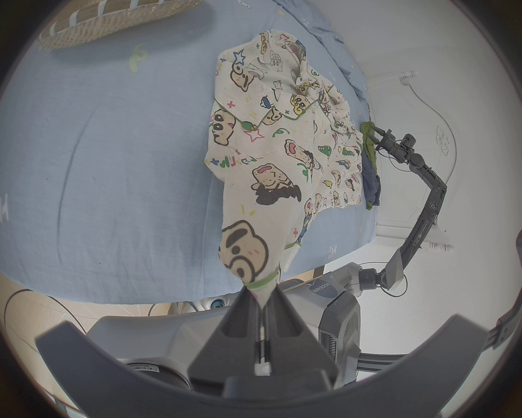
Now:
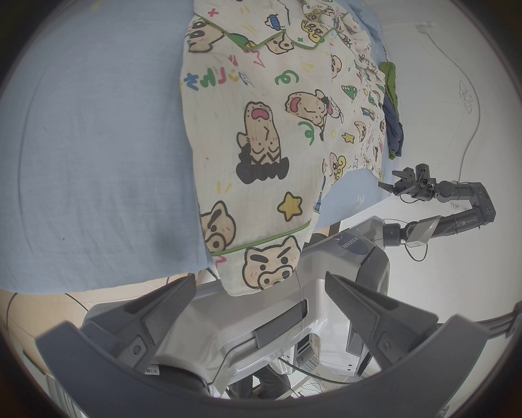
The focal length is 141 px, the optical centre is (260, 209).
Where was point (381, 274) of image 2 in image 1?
[346, 315]
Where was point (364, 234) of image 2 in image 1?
[339, 280]
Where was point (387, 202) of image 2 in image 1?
[366, 248]
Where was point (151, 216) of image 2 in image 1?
[172, 259]
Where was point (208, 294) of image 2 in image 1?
[200, 319]
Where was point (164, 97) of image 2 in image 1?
[189, 184]
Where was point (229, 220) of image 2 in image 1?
moved
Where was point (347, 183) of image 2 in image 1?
[318, 238]
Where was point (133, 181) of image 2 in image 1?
[164, 236]
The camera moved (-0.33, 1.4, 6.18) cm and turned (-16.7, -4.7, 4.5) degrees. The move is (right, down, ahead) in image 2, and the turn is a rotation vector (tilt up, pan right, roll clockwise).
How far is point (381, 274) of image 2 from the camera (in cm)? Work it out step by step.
In image 1: (346, 315)
Lens distortion: too large to triangulate
Estimated depth ≈ 17.7 cm
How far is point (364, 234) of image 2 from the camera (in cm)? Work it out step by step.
In image 1: (339, 280)
Lens distortion: too large to triangulate
Estimated depth ≈ 36.2 cm
